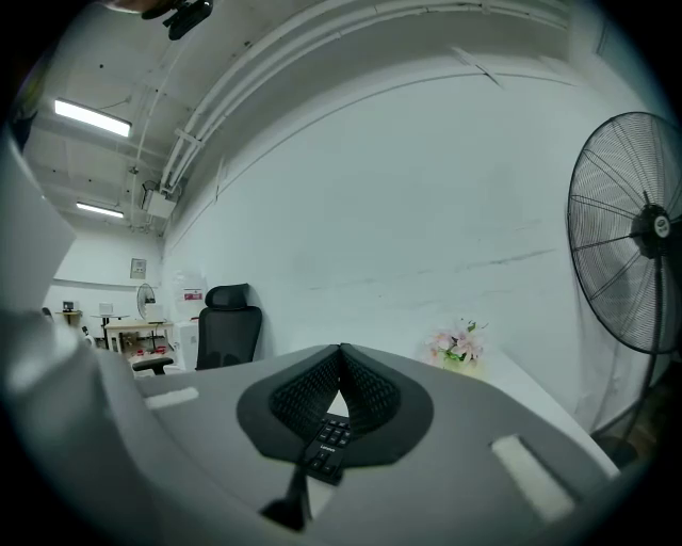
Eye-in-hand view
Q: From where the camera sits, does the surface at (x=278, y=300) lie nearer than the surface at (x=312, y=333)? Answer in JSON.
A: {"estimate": false}
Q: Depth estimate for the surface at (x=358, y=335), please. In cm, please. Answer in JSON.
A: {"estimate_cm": 61.0}
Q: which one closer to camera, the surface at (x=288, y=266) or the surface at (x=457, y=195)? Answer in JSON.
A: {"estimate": "surface at (x=457, y=195)"}
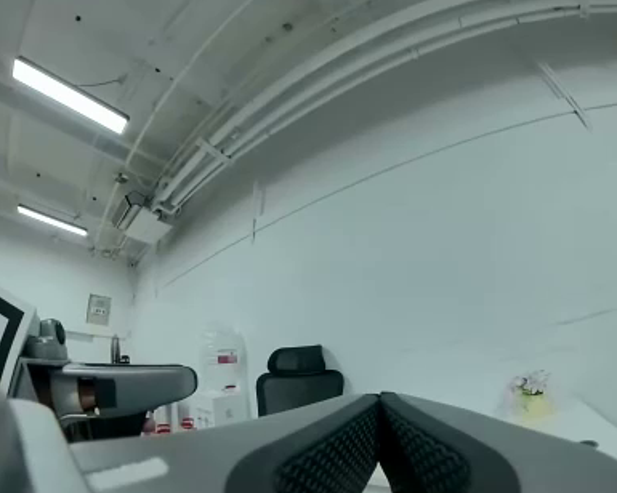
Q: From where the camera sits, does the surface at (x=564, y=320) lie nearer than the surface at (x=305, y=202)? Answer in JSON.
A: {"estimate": true}
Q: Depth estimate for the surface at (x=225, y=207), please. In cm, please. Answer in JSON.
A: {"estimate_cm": 274.9}
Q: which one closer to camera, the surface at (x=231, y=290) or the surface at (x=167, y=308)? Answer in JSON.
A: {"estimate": "surface at (x=231, y=290)"}
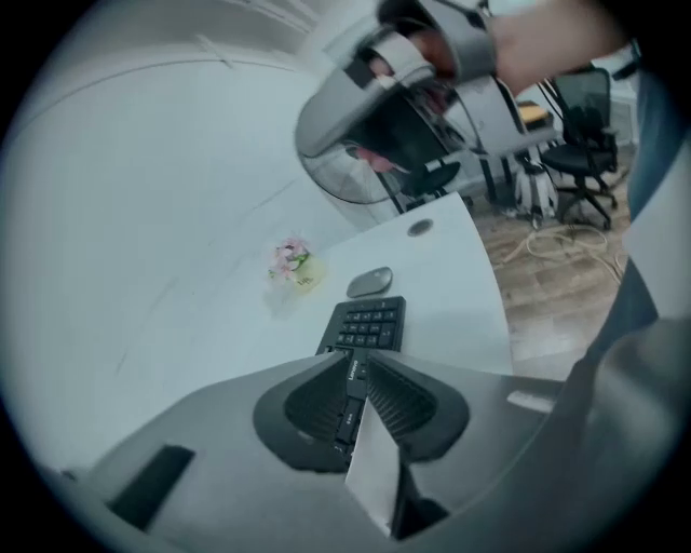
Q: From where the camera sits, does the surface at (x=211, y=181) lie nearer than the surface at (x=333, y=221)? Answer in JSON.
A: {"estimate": true}
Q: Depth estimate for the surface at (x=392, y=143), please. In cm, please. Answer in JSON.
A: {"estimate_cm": 10.7}
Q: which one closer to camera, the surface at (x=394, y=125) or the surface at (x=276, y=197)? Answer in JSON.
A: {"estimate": "surface at (x=394, y=125)"}
